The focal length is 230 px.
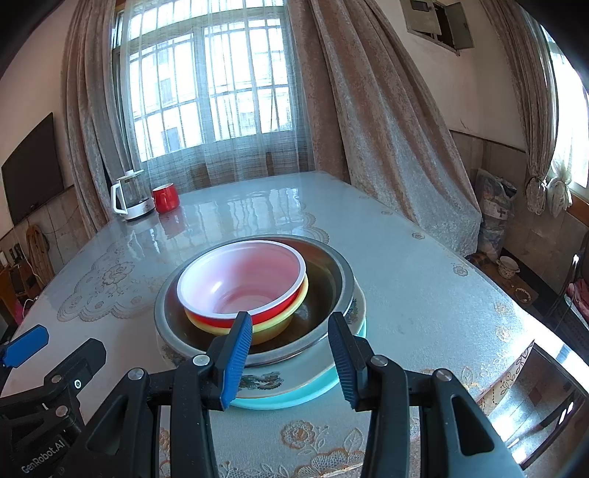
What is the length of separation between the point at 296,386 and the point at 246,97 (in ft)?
4.39

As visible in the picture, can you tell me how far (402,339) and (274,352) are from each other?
0.15 m

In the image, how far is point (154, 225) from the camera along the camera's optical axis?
1.924 ft

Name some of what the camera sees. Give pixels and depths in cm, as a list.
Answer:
- teal plate (294, 399): 15.0 cm
- red bowl (239, 283): 24.2 cm
- yellow bowl (279, 320): 16.3 cm
- patterned plate (265, 382): 13.6 cm
- steel bowl (331, 279): 19.8 cm

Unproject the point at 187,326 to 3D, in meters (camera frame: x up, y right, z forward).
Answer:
(-0.059, -0.085, 0.170)

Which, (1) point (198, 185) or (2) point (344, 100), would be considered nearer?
(2) point (344, 100)

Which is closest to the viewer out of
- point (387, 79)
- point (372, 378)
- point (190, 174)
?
point (372, 378)

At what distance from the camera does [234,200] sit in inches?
26.74

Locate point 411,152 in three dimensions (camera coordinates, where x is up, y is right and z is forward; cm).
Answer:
(53.2, 61.6, 93.9)

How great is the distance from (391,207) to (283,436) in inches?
40.02

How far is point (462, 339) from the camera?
18.2 centimetres

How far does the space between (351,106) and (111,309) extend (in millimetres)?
1074

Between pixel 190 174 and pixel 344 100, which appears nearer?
pixel 344 100

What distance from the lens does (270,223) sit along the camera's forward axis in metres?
0.49

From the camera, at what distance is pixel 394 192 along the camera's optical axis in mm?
938

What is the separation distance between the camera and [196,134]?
1.10 meters

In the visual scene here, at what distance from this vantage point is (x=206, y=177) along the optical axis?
1.14 metres

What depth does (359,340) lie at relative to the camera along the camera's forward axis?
8.9cm
